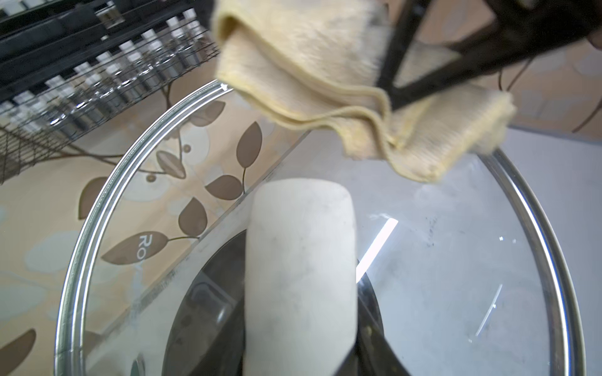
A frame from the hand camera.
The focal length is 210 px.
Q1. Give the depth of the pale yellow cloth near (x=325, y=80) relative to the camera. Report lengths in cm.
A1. ~10.8 cm

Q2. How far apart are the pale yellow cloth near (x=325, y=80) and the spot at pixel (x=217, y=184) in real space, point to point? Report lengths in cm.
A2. ~48.2 cm

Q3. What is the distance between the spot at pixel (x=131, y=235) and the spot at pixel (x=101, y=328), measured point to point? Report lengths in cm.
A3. ~22.4 cm

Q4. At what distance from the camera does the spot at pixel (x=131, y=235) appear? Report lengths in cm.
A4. ~44.2 cm

